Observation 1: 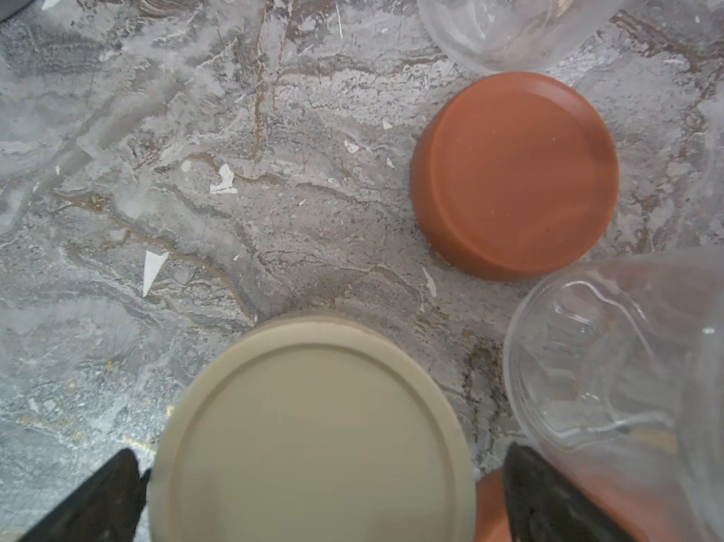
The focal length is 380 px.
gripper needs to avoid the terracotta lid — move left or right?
left
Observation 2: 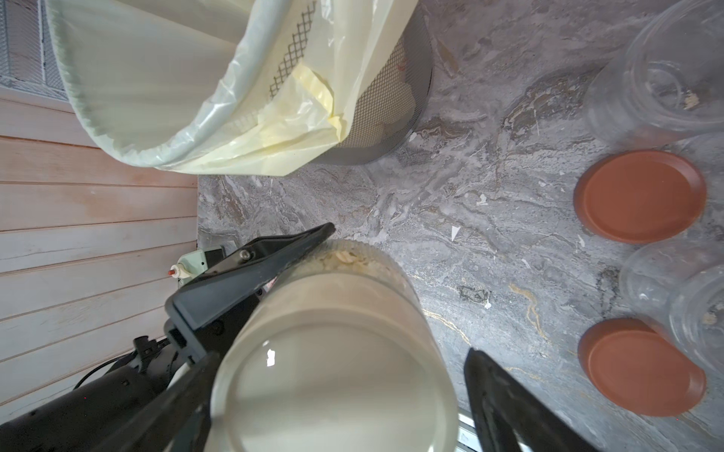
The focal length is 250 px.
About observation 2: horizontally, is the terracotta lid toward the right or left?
right
